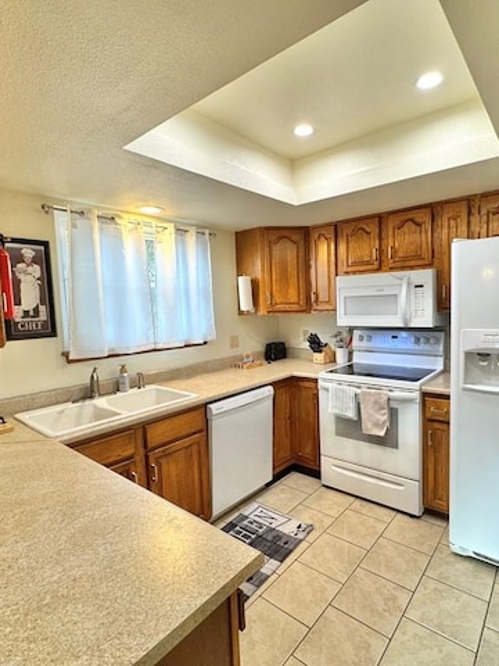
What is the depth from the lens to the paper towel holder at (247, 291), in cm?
319.7
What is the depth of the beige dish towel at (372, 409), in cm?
239.8
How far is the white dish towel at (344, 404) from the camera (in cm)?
253.9
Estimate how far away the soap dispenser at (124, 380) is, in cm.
240.6
